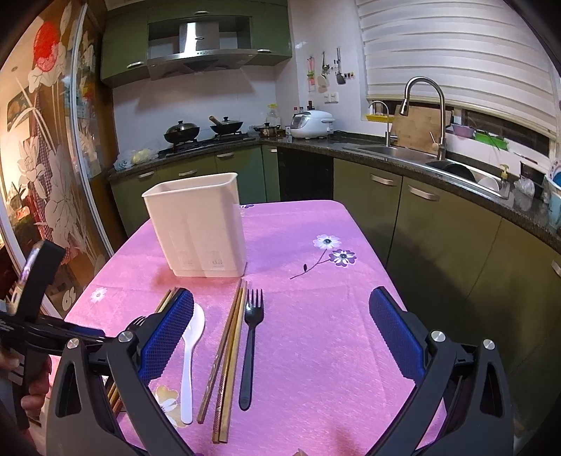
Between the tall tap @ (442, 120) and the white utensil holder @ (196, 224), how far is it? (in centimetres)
about 116 centimeters
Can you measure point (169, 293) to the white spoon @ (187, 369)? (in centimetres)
about 15 centimeters
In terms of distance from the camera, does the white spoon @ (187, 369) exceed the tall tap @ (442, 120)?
no
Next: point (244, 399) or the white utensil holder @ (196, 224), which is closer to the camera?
point (244, 399)
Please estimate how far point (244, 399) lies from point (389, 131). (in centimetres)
about 153 centimeters
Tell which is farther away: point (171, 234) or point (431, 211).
point (431, 211)
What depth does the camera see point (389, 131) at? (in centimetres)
about 119 centimeters
